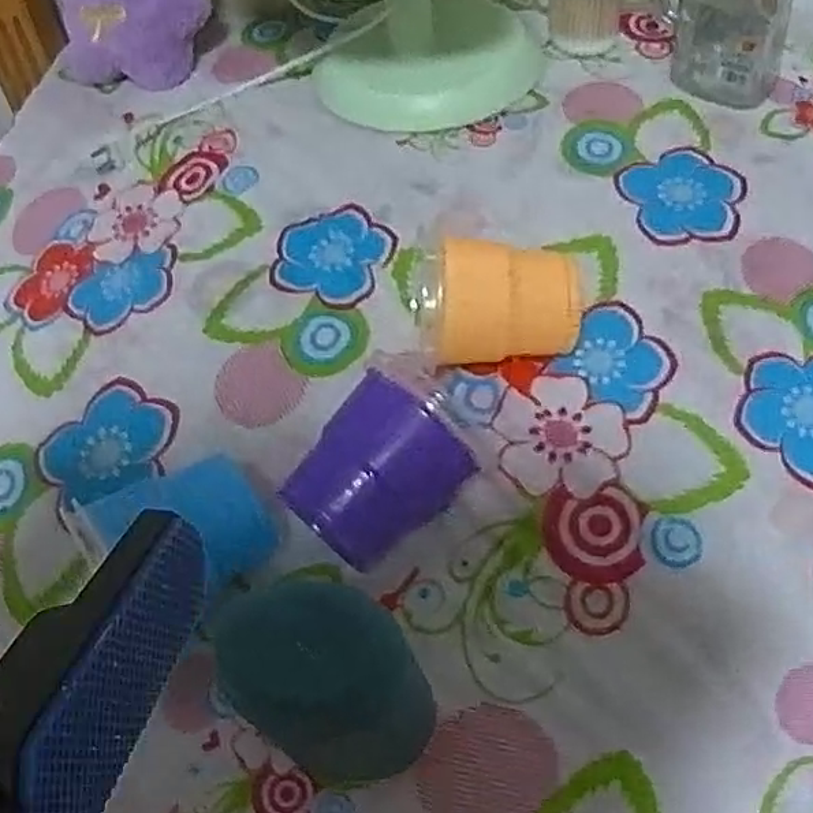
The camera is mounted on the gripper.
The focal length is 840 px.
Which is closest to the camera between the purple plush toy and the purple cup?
The purple cup.

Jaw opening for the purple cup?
About 6.2 cm.

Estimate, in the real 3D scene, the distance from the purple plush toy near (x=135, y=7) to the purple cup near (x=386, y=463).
About 44.7 cm.

